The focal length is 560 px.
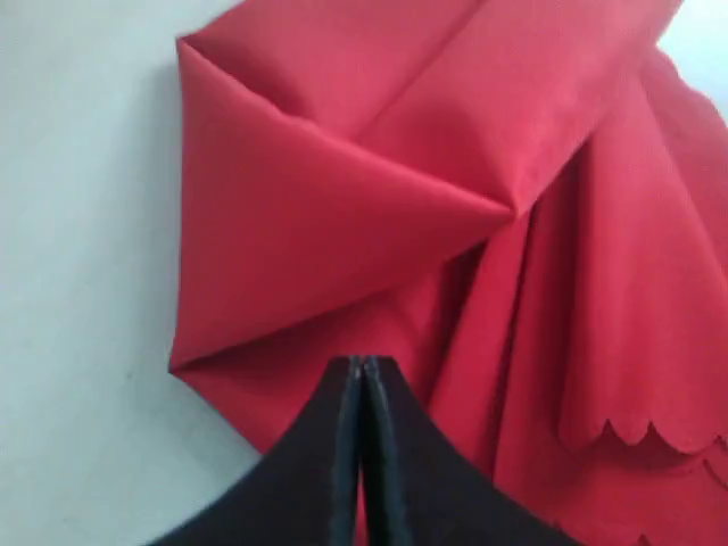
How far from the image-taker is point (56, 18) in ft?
0.930

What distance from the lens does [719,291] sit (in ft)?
0.790

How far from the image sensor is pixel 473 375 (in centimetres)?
23.4

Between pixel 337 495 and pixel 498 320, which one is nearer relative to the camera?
pixel 337 495

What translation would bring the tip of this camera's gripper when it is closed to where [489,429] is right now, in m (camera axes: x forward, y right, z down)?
(0.111, 0.051, 0.043)

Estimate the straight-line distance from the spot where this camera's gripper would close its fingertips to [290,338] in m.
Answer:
0.126

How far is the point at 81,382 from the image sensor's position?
0.822 feet

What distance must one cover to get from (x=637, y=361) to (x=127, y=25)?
0.928 ft

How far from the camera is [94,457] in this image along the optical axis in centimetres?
24.5

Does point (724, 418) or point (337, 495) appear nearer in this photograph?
point (337, 495)

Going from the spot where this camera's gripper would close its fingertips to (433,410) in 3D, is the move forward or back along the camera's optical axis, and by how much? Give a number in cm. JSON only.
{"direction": "forward", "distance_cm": 10.9}

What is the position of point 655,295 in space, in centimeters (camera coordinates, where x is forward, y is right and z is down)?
(23.3, 12.1, 2.0)

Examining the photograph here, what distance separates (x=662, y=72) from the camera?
1.000 ft

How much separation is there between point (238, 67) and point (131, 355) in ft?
0.463

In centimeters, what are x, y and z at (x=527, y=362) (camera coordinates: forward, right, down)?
(23.4, 6.9, 4.8)

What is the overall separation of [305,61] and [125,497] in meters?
0.207

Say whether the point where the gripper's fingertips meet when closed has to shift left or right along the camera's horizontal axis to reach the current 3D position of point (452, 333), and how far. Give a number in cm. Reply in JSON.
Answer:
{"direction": "right", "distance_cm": 3.8}

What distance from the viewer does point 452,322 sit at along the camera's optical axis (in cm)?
25.2

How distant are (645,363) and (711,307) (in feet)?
0.151

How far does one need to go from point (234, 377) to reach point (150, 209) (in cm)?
9.3

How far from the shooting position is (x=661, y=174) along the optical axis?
0.251m

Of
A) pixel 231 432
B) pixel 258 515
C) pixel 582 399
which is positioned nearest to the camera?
pixel 258 515

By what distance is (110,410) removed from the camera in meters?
0.250

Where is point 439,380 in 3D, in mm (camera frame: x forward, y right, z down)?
(235, 32, 56)

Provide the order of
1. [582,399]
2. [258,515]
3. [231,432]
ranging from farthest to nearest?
1. [231,432]
2. [582,399]
3. [258,515]

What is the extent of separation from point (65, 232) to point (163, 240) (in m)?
0.044

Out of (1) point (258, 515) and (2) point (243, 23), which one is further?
(2) point (243, 23)
